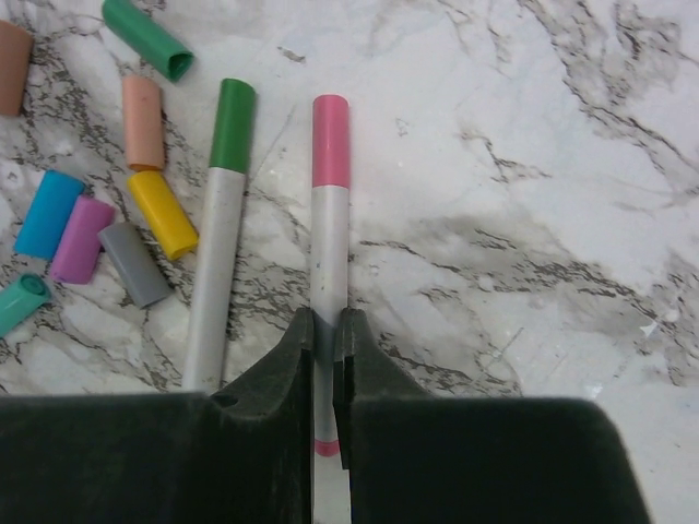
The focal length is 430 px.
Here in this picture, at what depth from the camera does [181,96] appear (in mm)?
153

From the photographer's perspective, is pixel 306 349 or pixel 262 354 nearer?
pixel 306 349

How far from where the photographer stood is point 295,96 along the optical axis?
152 mm

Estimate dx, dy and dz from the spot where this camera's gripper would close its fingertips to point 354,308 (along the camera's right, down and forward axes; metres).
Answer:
(0.008, -0.002, 0.005)

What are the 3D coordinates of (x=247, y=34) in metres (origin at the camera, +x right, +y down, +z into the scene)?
(-0.037, -0.082, 0.151)

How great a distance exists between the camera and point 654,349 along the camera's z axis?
0.151 metres

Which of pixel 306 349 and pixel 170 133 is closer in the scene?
pixel 306 349

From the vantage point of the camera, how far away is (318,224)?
141 mm

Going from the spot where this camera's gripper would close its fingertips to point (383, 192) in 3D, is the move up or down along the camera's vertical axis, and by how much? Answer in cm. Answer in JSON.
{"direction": "up", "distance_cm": 4.3}

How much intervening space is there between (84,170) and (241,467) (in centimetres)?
15.2

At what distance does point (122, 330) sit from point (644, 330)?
0.618ft

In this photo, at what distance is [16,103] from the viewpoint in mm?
152

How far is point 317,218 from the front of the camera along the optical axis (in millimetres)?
141

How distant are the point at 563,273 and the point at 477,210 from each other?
0.038 m

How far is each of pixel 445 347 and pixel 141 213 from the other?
120mm

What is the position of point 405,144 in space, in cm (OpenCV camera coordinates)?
(1.9, -4.2, 15.1)

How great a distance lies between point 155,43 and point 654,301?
0.193 m

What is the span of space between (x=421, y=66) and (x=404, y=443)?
0.477ft

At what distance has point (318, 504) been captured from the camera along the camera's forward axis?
15.8 centimetres

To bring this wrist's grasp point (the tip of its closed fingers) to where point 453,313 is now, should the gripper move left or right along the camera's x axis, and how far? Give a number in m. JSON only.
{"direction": "right", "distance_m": 0.043}

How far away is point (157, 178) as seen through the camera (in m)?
0.149

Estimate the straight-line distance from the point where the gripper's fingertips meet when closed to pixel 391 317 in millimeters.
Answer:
22

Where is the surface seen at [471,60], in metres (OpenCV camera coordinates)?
(0.042, -0.071, 0.149)

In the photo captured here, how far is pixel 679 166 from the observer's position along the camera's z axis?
14.8 centimetres
